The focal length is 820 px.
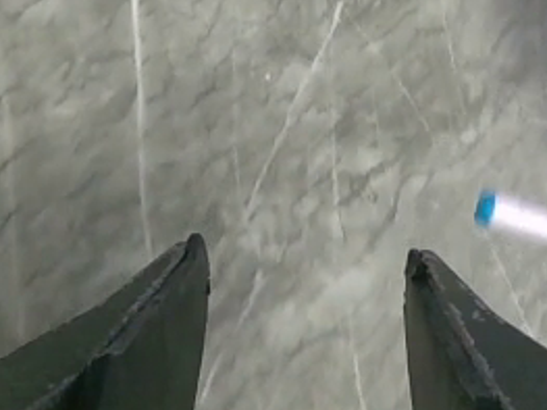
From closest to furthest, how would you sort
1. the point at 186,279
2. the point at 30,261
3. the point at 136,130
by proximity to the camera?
the point at 186,279
the point at 30,261
the point at 136,130

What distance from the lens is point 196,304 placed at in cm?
13.9

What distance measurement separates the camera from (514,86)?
0.357m

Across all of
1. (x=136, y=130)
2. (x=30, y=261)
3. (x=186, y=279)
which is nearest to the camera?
(x=186, y=279)

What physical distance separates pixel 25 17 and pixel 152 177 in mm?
59

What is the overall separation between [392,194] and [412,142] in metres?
0.024

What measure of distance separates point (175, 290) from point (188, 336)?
1.4 cm

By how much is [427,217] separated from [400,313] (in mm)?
40

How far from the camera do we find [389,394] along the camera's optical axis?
0.302 metres

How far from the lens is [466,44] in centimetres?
34.0

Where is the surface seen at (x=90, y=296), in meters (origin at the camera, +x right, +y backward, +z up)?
(-0.052, -0.239, -0.026)

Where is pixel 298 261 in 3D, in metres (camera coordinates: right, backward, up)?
(0.009, -0.282, -0.019)

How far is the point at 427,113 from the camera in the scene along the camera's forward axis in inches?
12.71

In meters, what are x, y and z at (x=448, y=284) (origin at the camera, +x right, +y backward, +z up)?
(0.026, -0.121, -0.012)

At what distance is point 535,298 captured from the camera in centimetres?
35.4

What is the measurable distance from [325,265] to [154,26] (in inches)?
3.95

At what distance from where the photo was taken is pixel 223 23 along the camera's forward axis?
0.271 meters

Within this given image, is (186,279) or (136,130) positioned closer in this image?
(186,279)

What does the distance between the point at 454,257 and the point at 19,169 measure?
0.175 meters

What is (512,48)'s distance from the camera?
1.175 ft

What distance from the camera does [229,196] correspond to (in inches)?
10.55

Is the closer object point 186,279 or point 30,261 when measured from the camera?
point 186,279
